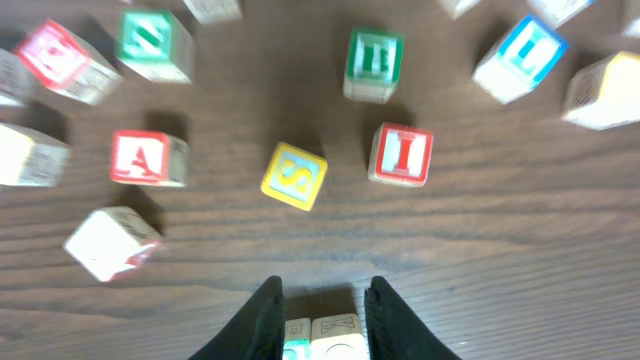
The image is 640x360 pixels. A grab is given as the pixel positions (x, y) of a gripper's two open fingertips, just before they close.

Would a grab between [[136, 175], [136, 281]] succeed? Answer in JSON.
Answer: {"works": false, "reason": "blocked"}

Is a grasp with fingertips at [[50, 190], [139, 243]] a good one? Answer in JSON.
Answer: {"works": false, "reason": "finger_hits_object"}

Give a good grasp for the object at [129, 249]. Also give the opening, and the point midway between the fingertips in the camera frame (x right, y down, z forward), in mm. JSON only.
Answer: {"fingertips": [[81, 273], [169, 203]], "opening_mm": 70, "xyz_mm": [-123, 36, 202]}

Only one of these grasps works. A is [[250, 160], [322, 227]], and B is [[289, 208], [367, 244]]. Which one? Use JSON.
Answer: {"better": "A", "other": "finger_hits_object"}

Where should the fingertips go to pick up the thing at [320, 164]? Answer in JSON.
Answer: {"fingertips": [[257, 163], [336, 194]]}

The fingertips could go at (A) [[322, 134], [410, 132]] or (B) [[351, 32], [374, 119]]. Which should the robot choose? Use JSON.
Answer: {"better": "B", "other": "misses"}

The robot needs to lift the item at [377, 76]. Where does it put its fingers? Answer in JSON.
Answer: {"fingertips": [[327, 70], [409, 78]]}

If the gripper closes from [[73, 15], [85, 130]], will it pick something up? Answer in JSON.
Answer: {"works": true}

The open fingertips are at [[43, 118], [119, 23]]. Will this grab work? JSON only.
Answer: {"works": true}

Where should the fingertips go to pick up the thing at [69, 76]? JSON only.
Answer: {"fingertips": [[52, 98], [114, 43]]}

